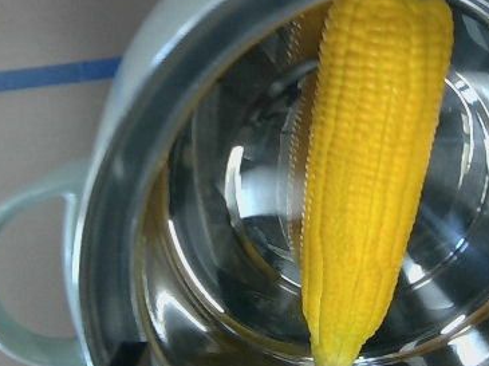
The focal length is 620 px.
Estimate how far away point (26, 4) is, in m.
0.294
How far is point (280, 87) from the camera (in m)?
0.273
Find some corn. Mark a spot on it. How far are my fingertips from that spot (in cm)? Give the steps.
Where the fingertips would meet: at (335, 353), depth ≈ 16.0 cm
Corn: at (386, 42), depth ≈ 22.6 cm
Ahead = object depth − fingertip depth = 22.6 − 16.0 = 6.6 cm
Right of the fingertips ≈ 2.3 cm
Down from the fingertips ≈ -9.0 cm
Distance = √(ahead² + right² + down²) = √(6.6² + 2.3² + (-9.0)²) = 11.4 cm
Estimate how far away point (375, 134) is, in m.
0.236
